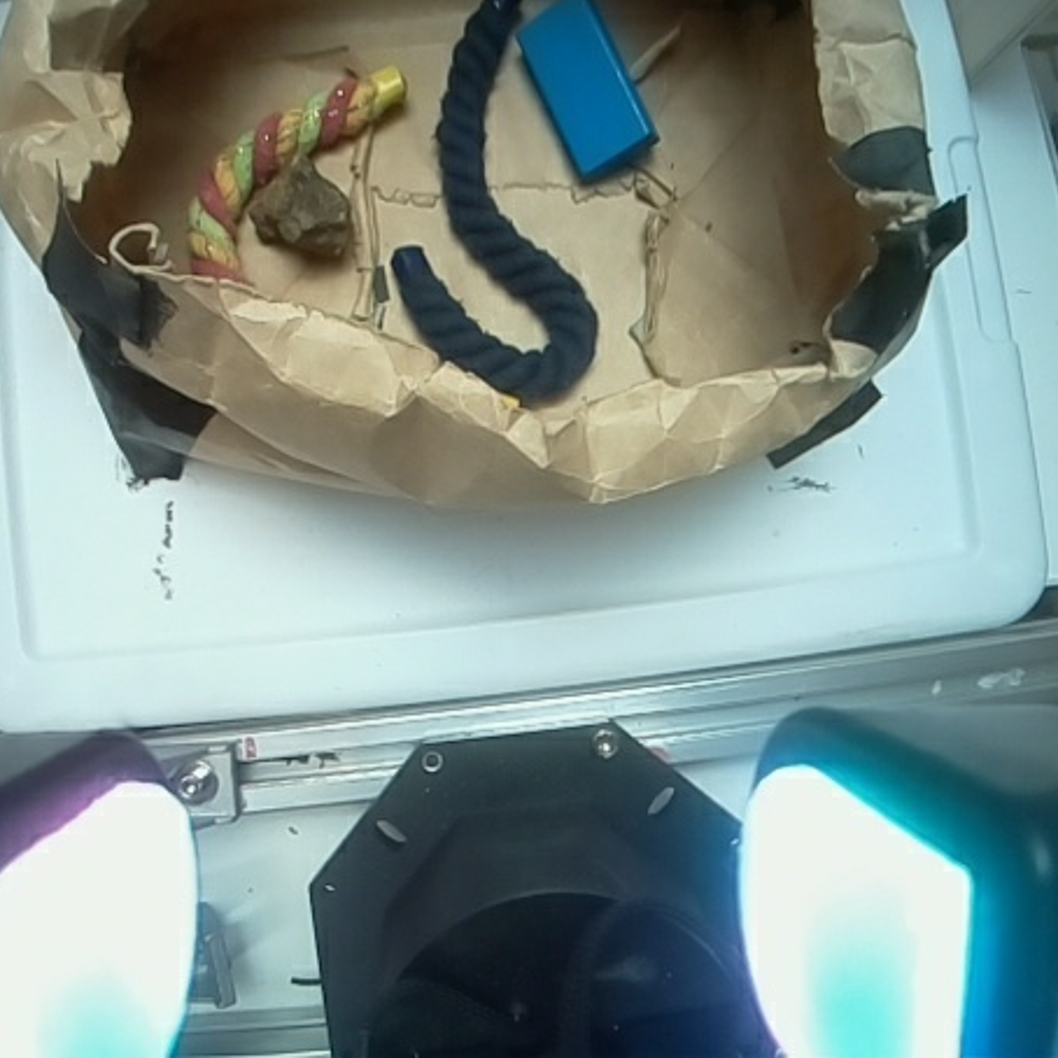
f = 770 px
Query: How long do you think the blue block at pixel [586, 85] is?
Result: Approximately 67 millimetres.
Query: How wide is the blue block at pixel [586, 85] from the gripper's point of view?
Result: Around 33 millimetres, I'd say.
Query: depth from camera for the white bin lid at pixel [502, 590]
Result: Somewhere near 290 millimetres.
